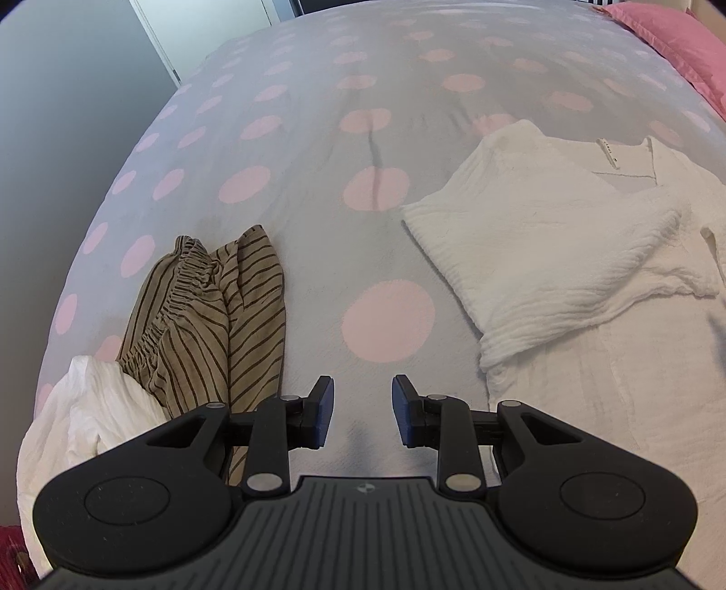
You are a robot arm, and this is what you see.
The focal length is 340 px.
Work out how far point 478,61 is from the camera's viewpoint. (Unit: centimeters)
48.5 cm or so.
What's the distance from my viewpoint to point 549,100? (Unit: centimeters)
Estimated at 39.1 cm.
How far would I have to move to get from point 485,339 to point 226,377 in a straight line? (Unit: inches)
approx 7.7 in
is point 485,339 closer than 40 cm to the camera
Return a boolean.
True
